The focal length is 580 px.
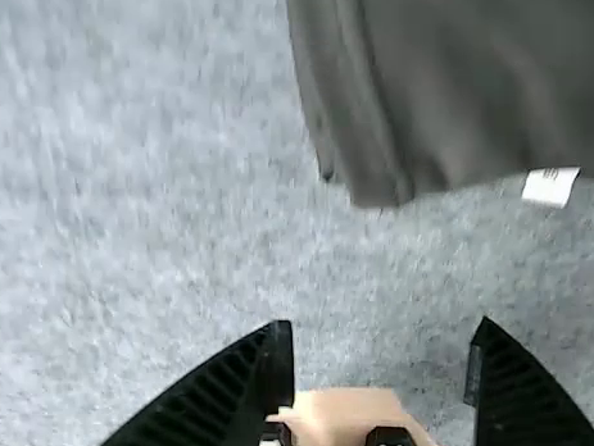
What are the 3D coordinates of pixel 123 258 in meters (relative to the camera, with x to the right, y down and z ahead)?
(-0.062, 0.013, 0.212)

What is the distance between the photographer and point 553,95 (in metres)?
0.17

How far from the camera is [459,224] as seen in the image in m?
0.20

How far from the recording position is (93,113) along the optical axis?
184 mm

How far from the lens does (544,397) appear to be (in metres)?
0.10

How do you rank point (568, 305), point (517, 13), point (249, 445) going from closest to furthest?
point (249, 445), point (517, 13), point (568, 305)

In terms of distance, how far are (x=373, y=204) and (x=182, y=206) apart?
6.5cm

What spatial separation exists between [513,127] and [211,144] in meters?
0.10

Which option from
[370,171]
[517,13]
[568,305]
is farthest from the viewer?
[568,305]

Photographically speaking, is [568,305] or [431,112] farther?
[568,305]

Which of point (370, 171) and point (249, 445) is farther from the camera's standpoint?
point (370, 171)

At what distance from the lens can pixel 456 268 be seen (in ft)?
0.70

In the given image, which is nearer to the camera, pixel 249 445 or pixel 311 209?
pixel 249 445

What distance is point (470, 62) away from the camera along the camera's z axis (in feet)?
0.56

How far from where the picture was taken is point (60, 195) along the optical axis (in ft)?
0.66

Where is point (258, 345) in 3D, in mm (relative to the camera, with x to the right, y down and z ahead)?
(-8, 26, 123)

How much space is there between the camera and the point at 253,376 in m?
0.11

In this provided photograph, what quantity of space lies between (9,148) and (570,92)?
17.5 centimetres

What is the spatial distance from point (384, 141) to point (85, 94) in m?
0.09

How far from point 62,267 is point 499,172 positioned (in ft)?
0.51

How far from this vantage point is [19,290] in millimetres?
220

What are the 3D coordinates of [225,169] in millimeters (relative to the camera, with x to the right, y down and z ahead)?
(-24, -17, 193)

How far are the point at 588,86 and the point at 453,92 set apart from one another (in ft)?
0.13
